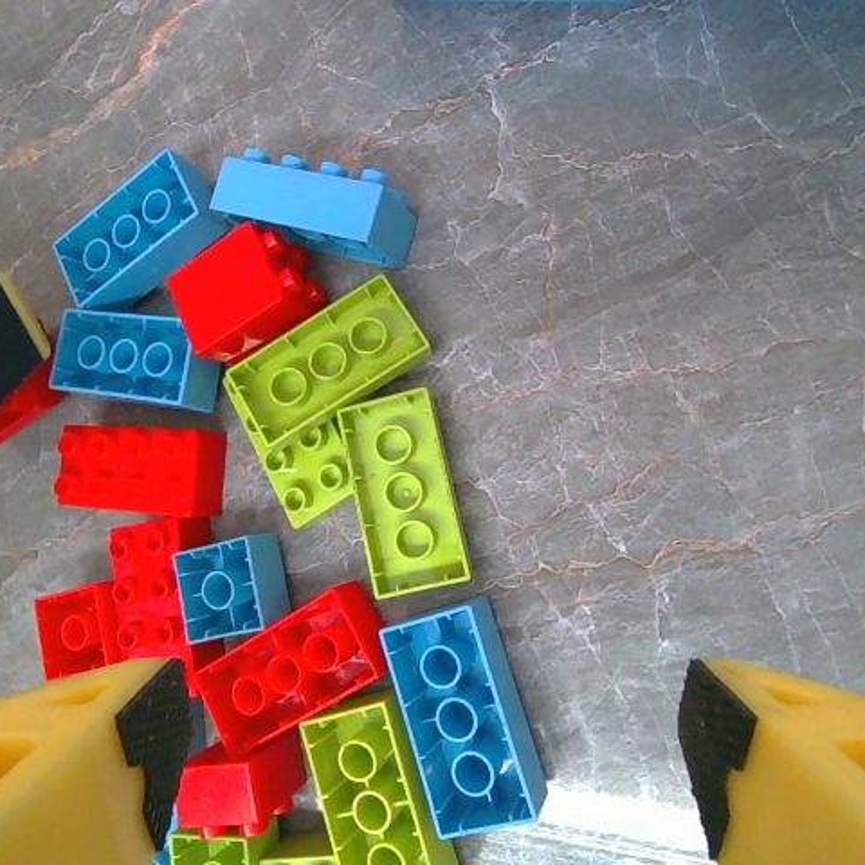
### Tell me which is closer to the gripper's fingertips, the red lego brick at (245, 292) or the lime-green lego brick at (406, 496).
the lime-green lego brick

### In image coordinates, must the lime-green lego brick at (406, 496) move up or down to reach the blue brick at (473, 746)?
down

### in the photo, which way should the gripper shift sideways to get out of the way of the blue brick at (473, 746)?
left

